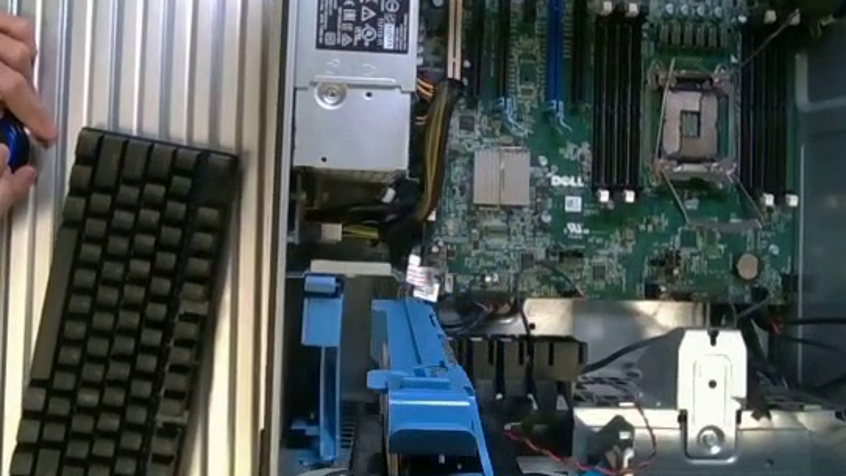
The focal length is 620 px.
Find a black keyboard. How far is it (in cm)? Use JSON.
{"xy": [138, 252], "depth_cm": 46.0}
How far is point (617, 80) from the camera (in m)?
0.494
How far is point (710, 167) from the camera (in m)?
0.494
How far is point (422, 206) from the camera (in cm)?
41.0
